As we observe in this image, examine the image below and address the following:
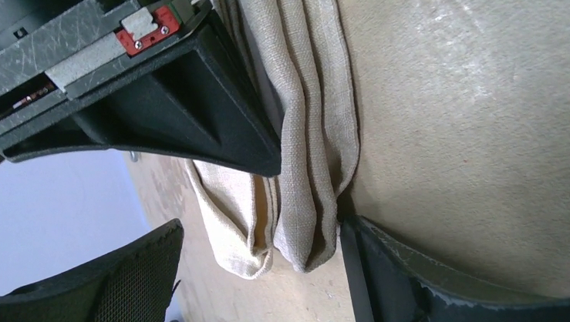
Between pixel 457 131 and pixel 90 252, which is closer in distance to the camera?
pixel 457 131

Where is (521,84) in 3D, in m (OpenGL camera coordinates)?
(0.061, 0.020, -0.085)

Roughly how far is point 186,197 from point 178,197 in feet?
0.089

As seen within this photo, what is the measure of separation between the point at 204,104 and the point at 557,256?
0.131m

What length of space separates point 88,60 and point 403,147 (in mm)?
111

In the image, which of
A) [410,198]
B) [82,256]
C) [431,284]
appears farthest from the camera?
[82,256]

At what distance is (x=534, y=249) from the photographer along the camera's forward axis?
93mm

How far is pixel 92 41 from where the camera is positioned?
0.103 m

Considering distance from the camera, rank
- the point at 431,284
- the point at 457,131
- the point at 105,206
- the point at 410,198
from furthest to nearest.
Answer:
the point at 105,206, the point at 410,198, the point at 457,131, the point at 431,284

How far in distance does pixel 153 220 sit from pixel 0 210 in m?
0.245

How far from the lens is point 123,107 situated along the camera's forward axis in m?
0.139

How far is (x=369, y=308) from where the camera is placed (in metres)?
0.126

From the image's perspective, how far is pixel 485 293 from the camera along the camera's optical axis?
0.234 ft

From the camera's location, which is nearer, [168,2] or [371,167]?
[168,2]

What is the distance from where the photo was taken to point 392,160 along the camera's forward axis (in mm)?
125

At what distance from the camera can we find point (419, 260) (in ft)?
0.320

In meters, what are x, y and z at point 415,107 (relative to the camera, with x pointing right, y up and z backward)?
(0.044, 0.018, -0.111)

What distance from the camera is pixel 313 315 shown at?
0.202 meters

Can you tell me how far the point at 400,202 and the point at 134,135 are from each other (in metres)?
0.115

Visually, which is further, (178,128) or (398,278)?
(178,128)

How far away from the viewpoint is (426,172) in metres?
0.114

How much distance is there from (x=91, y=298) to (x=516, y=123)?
117mm

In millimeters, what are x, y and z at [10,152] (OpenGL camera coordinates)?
(-111, 4, -132)
